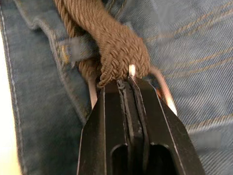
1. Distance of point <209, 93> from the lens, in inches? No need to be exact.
5in
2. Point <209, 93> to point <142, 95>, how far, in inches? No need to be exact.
3in
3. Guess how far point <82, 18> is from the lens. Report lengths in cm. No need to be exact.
11cm
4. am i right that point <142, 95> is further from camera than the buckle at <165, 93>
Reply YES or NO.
NO
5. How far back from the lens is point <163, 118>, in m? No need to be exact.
0.06m
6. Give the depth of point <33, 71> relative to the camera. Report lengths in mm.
131mm
